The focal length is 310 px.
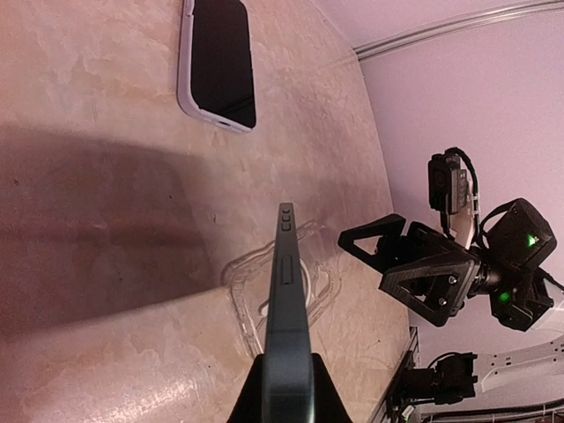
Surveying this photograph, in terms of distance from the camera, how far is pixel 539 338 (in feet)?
1.732

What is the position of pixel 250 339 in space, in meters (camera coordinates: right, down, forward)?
(-0.023, 0.091, 0.209)

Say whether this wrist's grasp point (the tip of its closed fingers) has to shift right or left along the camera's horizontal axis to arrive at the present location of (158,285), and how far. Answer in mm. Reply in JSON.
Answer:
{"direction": "left", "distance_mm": 68}

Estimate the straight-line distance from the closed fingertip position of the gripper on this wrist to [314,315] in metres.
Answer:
0.203

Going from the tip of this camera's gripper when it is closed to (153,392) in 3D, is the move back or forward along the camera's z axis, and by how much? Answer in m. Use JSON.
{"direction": "forward", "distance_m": 0.042}

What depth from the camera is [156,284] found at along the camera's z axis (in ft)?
0.510

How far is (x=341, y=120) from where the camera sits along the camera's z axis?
0.467 metres

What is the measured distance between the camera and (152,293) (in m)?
0.152

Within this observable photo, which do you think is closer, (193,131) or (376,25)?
(193,131)

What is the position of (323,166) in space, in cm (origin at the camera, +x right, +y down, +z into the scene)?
(5.0, -5.6, 37.4)

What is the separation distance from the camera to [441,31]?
25.24 inches

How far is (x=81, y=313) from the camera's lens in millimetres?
116

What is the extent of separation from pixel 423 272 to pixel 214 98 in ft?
0.660

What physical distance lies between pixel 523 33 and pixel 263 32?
715mm

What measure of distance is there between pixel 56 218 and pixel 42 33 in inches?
3.93

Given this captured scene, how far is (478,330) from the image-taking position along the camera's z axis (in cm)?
62.3

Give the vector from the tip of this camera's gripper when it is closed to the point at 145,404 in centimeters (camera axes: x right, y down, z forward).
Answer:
(-7.2, 4.9, 3.5)

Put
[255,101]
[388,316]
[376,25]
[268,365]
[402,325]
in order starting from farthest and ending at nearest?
[376,25] → [402,325] → [388,316] → [255,101] → [268,365]

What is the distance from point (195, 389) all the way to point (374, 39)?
822mm

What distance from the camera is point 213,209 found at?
20.4 centimetres

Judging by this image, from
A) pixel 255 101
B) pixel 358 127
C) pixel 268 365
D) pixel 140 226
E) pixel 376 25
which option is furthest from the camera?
pixel 376 25

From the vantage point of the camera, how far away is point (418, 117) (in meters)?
0.703

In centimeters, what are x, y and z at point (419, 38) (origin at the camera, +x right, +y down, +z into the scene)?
(35.6, -45.4, 67.3)

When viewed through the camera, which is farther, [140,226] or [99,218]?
[140,226]

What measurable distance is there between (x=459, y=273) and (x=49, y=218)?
27.0 centimetres

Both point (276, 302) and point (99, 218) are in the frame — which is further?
point (99, 218)

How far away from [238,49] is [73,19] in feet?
0.465
